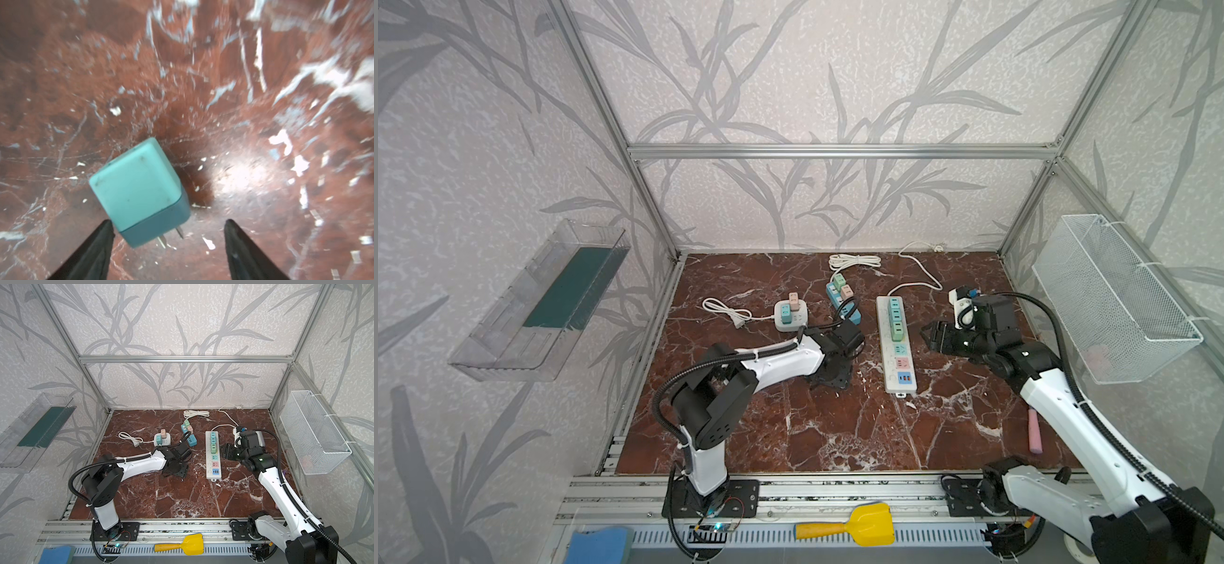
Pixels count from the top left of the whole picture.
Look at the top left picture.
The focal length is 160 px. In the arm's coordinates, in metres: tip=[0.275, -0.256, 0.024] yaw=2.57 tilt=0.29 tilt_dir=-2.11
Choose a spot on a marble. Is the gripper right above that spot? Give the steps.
Marble: pixel (249, 135)
Where the gripper would land: (167, 230)
Offset right in the picture ≈ 0.053 m
Offset up in the picture ≈ 0.051 m
Picture right, in the arm's axes = (cos(yaw), sin(yaw)) = (cos(2.57), sin(2.57)) = (-0.841, 0.541)
Picture up, in the arm's axes = (-sin(yaw), cos(yaw)) = (-0.541, -0.841)
Move = offset right · picture right + offset up · picture up = 0.053 · (-0.841, 0.541) + 0.051 · (-0.541, -0.841) = (-0.072, -0.014) m
Target = tip + move = (0.275, -0.256) + (-0.072, -0.014) = (0.203, -0.270) m
Length of the move = √((-0.072)² + (-0.014)²) = 0.073 m
Lined up (within 0.02 m)? 0.073 ≥ 0.02, so no
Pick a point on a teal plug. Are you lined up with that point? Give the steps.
Teal plug: pixel (140, 191)
Where the gripper would land: (167, 230)
Offset right in the picture ≈ -0.014 m
Offset up in the picture ≈ 0.028 m
Picture right, in the arm's axes = (cos(yaw), sin(yaw)) = (cos(2.57), sin(2.57)) = (-0.841, 0.541)
Picture up, in the arm's axes = (-sin(yaw), cos(yaw)) = (-0.541, -0.841)
Move = offset right · picture right + offset up · picture up = -0.014 · (-0.841, 0.541) + 0.028 · (-0.541, -0.841) = (-0.003, -0.031) m
Target = tip + move = (0.275, -0.256) + (-0.003, -0.031) = (0.272, -0.287) m
Length of the move = √((-0.003)² + (-0.031)²) = 0.031 m
Lined up (within 0.02 m)? 0.031 ≥ 0.02, so no
